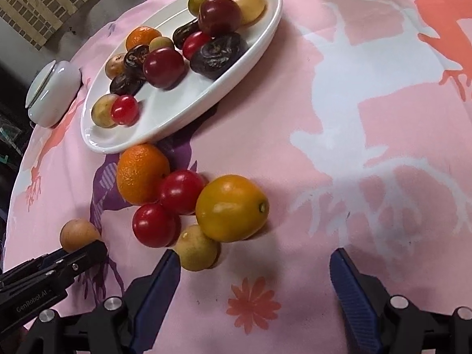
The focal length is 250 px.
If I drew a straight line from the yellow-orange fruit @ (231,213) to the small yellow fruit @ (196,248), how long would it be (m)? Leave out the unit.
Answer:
0.032
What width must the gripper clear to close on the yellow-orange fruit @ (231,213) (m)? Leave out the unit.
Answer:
0.040
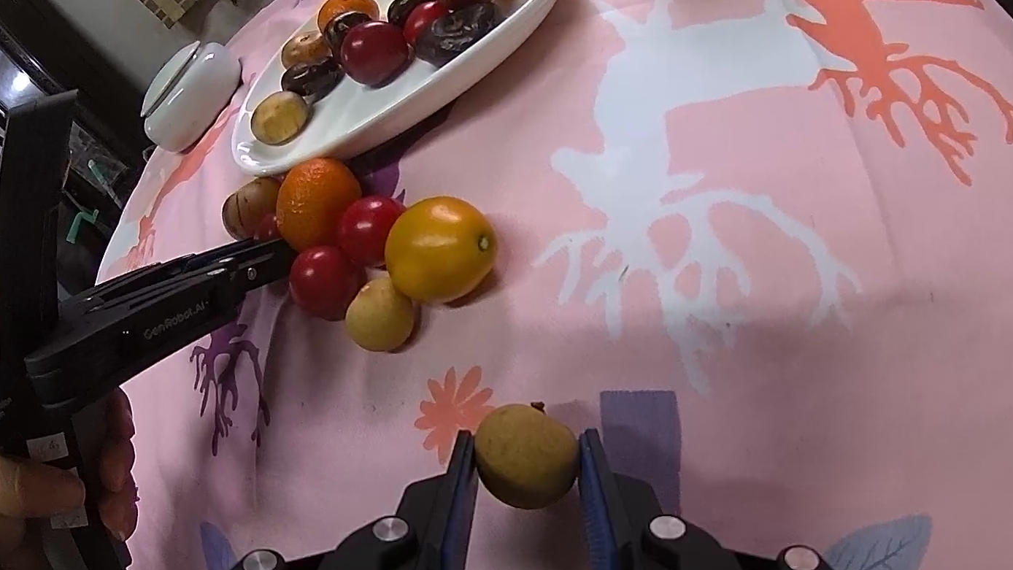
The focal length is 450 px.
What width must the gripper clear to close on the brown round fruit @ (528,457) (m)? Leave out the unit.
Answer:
0.026
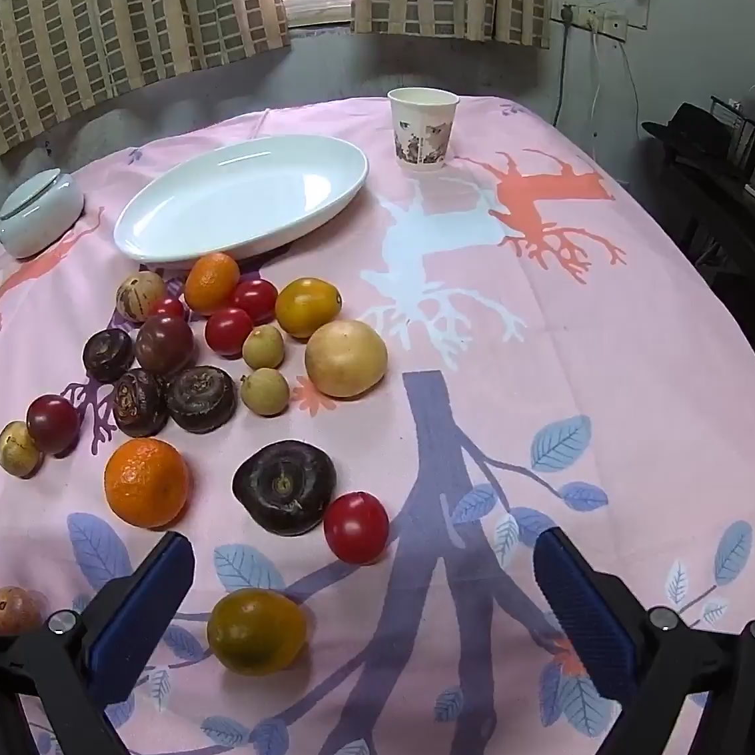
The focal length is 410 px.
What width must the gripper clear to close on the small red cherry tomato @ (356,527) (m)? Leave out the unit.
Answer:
0.029
